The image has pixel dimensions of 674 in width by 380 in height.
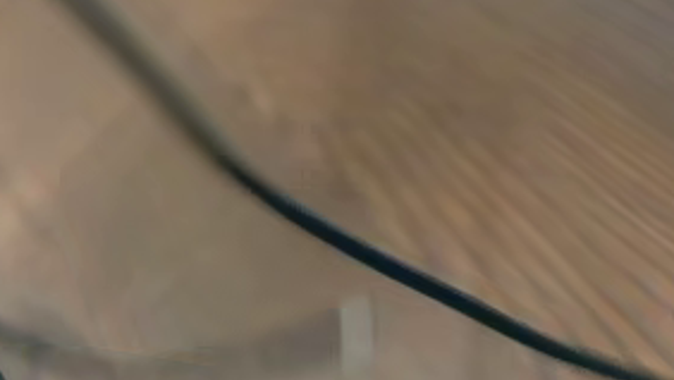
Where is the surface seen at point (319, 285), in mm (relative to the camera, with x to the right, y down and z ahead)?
(-10, 54, 446)

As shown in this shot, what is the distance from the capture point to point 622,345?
1.134 ft

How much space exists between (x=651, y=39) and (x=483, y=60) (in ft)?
0.320

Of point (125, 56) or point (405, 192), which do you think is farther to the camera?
point (125, 56)

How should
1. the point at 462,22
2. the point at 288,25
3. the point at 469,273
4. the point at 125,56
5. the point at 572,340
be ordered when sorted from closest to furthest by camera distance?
the point at 572,340 < the point at 469,273 < the point at 462,22 < the point at 288,25 < the point at 125,56

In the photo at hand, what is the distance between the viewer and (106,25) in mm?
713

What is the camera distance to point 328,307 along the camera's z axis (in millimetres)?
435

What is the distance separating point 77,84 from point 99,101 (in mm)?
46

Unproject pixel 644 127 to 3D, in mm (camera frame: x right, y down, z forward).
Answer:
(159, -32, 394)

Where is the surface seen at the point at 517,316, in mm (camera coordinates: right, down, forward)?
(88, 61, 377)

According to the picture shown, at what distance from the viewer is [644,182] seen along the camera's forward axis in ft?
1.243

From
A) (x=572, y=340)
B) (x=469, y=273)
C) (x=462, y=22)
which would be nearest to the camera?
(x=572, y=340)

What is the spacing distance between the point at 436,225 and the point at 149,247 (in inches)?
8.32

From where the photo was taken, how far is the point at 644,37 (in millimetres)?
420

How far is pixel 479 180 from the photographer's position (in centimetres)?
42.8

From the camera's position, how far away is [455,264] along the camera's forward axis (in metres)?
0.409

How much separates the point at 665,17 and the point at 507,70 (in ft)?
0.300

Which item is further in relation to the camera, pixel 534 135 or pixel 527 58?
pixel 527 58

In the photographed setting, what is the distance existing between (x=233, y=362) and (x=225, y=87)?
0.720 feet

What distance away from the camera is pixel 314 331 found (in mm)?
431

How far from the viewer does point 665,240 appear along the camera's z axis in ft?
1.181

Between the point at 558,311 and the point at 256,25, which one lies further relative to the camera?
the point at 256,25

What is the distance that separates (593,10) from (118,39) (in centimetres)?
42.3
